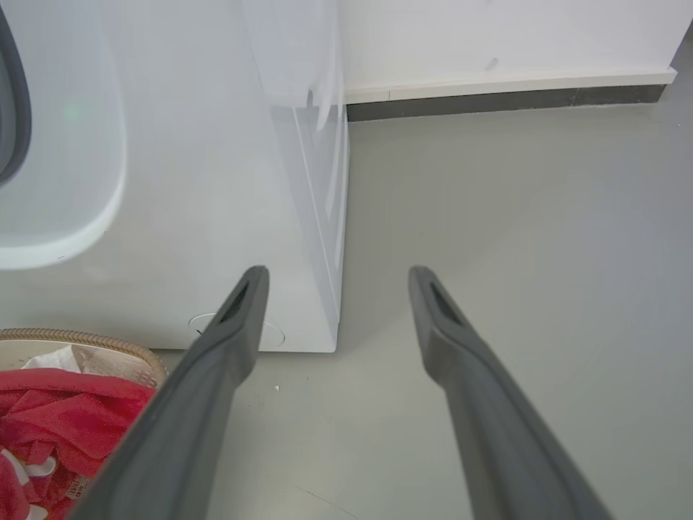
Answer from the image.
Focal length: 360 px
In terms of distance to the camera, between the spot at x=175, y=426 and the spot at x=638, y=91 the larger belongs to the spot at x=638, y=91.
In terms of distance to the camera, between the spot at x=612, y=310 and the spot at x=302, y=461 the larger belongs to the spot at x=612, y=310.
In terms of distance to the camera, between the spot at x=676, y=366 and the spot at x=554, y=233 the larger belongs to the spot at x=554, y=233.
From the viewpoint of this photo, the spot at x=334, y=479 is forty-one centimetres away.
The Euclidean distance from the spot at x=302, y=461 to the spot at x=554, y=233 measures fifty-two centimetres.
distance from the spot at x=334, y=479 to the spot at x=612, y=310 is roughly forty-four centimetres
